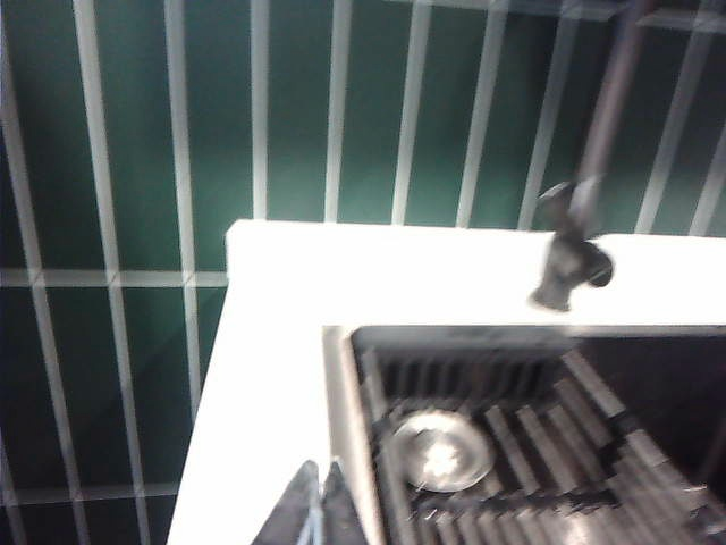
the spot at pixel <266, 169> distance to camera (centimeters): 54.1
more distant: the spot at pixel <142, 504> or the spot at pixel <631, 441>: spot at pixel <142, 504>
depth to the spot at pixel <411, 290> (centimeters): 58.1
